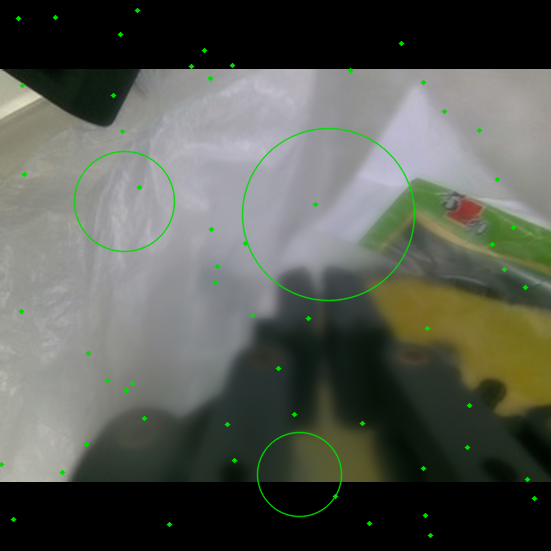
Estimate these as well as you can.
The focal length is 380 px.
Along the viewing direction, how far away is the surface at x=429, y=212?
Looks like 17.0cm.
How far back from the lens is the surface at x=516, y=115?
It's about 21.7cm away.
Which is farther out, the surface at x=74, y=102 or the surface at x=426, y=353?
the surface at x=74, y=102
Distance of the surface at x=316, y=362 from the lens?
Somewhere near 8.1cm.
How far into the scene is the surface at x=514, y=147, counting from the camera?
The camera is 20.2cm from the surface at x=514, y=147.
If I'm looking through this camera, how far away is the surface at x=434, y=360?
I'd estimate 6.7cm.
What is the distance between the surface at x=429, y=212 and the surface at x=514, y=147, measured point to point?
About 8.1cm.
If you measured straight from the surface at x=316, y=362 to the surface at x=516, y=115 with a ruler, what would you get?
approx 22.2cm
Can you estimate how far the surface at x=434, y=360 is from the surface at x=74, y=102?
That's roughly 13.4cm.
